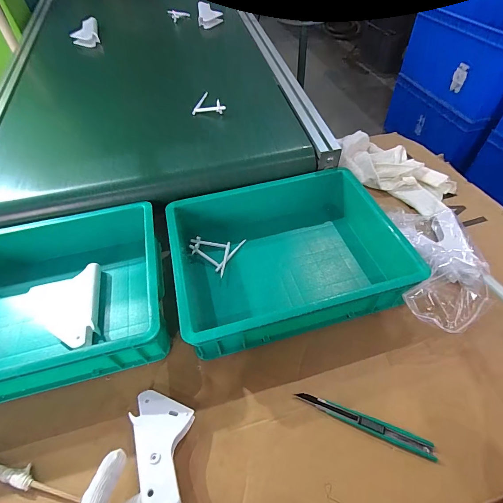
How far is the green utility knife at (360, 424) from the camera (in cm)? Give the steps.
Opposite edges: (296, 393), (435, 453)
Physical size parallel to the image plane: about 18.2 cm
Size in the image = sqrt((435 - 296)^2 + (453 - 393)^2) = 151 px
Focal length: about 300 px
Depth = focal length * physical size / size in the image = 300 * 18.2 / 151 = 36.2 cm
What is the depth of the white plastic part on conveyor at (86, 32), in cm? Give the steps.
Opposite edges: (91, 16), (91, 48)
Physical size parallel to the image plane: about 9.1 cm
Size in the image = 48 - 16 = 32 px
Depth = focal length * physical size / size in the image = 300 * 9.1 / 32 = 85.3 cm
